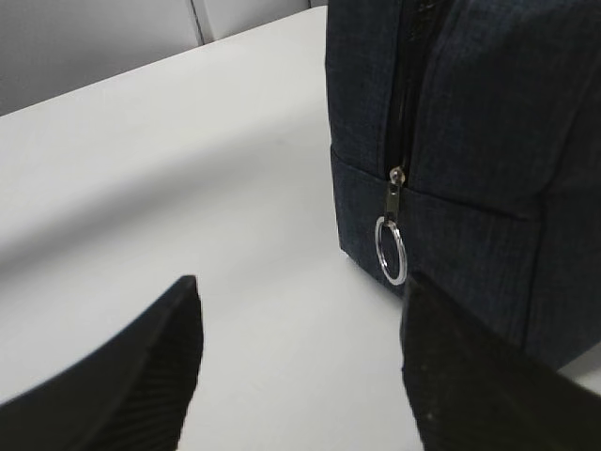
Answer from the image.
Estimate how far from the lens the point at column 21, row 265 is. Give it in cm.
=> The point at column 21, row 265 sits about 36.1 centimeters away.
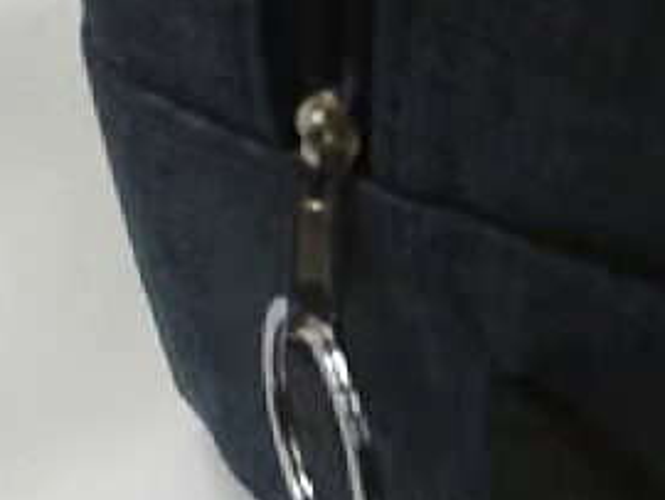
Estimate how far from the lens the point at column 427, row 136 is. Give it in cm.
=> The point at column 427, row 136 sits about 11.3 centimeters away.
